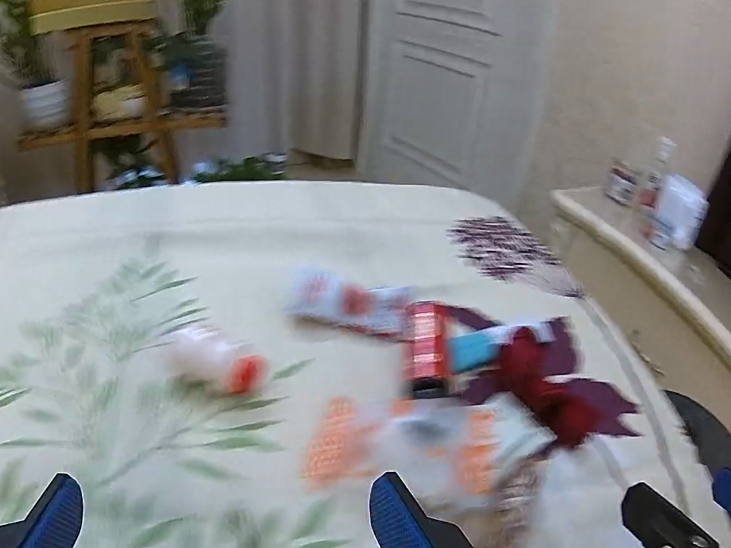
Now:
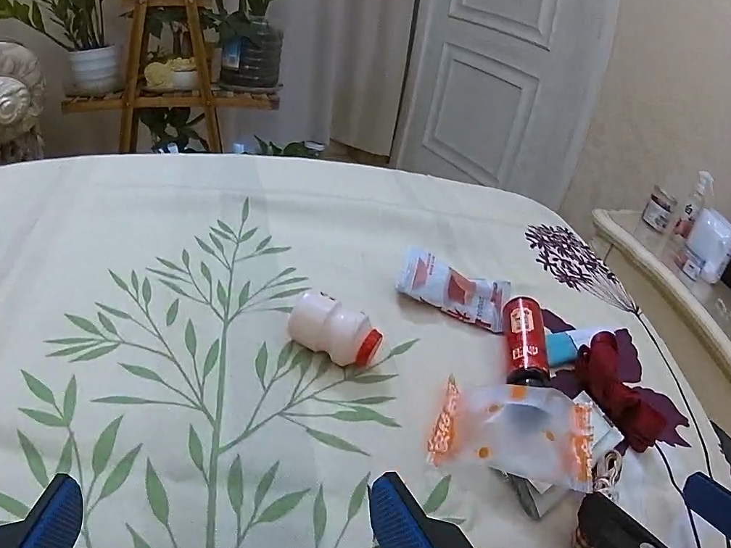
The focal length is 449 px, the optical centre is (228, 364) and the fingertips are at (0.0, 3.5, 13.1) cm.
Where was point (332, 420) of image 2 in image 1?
[210, 448]
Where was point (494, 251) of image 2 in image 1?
[414, 254]
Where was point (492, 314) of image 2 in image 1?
[397, 322]
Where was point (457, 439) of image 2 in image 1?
[342, 459]
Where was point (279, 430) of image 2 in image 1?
[159, 461]
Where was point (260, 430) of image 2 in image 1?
[142, 462]
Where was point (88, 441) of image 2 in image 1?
out of view
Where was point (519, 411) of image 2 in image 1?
[408, 426]
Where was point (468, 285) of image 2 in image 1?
[365, 296]
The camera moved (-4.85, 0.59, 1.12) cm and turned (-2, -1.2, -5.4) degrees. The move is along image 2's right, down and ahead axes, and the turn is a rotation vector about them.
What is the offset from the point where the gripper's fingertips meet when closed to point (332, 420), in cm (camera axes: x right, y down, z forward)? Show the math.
Match in image 1: (210, 448)
Lens distortion: small
Corrected for the turn = (210, 448) rotated by (2, 1.2, 5.4) degrees = (212, 430)
Parallax in x = 212 - 332 = -120 px
Pixels from centre = 212 - 228 = -16 px
Depth = (focal length * move right - pixels from centre * move ahead) / parallax = (449 * (-4.85) - (-16) * 1.12) / (-120) = (-2177.65 - (-17.92)) / (-120) = -2159.73 / (-120) = 18.0 cm
Right of the camera = (x - centre x) * depth / focal length = (332 - 228) * 18.0 / 449 = 4.2 cm
Down from the camera = (y - centre y) * depth / focal length = (420 - 364) * 18.0 / 449 = 2.2 cm
Offset = (right, down, depth) - fingertips = (4.2, 2.2, 18.0) - (0.0, 3.5, 13.1) = (4.2, -1.3, 4.9) cm
Between the fingers? no
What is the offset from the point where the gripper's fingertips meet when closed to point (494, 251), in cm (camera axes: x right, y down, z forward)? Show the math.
Match in image 1: (414, 254)
Lens distortion: too large to triangulate
Depth: about 27.7 cm
Right of the camera: about 19.4 cm
Down from the camera: about -8.2 cm
Offset = (right, down, depth) - fingertips = (19.4, -8.2, 27.7) - (0.0, 3.5, 13.1) = (19.4, -11.7, 14.6) cm
Between the fingers? no
